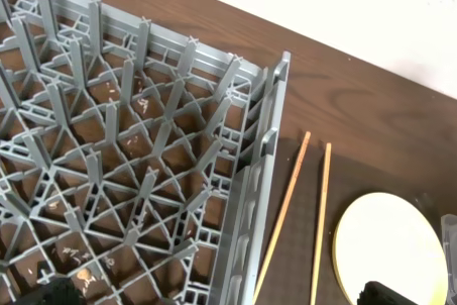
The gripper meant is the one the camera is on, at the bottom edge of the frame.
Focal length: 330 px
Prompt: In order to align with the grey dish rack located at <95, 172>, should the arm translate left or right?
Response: left

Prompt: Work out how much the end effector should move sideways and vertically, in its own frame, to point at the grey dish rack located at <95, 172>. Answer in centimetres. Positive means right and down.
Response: (-12.0, 6.0)

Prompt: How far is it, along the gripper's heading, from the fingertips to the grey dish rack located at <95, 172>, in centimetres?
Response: 21.9

